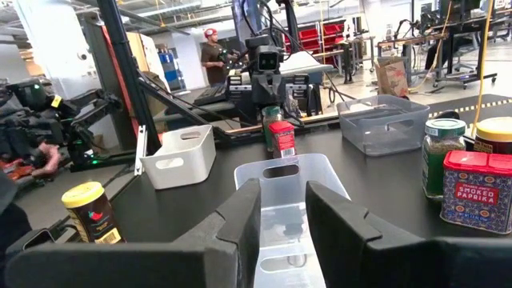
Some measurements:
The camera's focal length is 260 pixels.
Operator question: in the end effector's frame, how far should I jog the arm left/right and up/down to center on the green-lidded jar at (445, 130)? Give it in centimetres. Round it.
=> 23 cm right, 5 cm down.
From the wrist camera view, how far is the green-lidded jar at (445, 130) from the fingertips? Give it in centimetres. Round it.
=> Approx. 33 cm.
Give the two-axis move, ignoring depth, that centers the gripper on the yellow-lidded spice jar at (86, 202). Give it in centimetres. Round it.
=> 24 cm left, 14 cm down.
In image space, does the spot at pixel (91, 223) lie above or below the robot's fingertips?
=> Below.
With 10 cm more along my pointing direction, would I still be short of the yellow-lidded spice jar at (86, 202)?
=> Yep.
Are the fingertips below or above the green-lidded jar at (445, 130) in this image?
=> Below.
